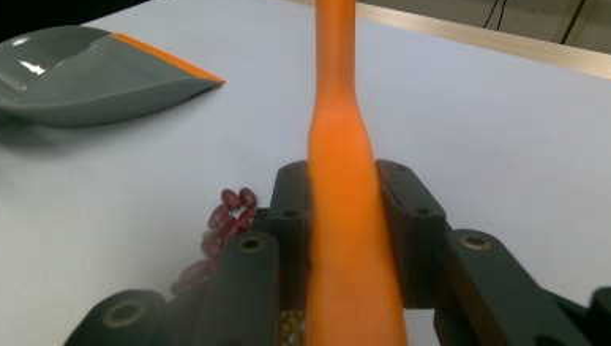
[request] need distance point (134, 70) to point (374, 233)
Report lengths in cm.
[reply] 31 cm
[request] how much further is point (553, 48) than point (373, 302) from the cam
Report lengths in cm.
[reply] 28 cm
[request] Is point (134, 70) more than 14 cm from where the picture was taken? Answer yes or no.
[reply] yes
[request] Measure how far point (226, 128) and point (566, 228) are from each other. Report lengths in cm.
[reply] 21 cm
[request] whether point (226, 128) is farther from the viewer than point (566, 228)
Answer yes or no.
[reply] yes
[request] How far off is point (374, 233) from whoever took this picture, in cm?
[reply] 8 cm
